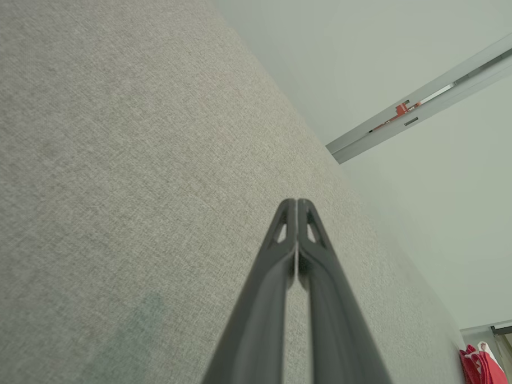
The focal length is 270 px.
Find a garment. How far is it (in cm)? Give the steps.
Position in the image: (484, 378)
Edge pixels: (465, 379), (503, 371)
Size in the image = √((503 - 465)² + (379 - 371)²) = 39 px
True size ≈ 6.7 cm
Distance from the camera = focal length · true size / size in the image = 270 · 6.7 / 39 = 46.4 cm
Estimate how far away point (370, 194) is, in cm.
86.1
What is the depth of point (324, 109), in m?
0.73
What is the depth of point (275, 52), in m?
0.68
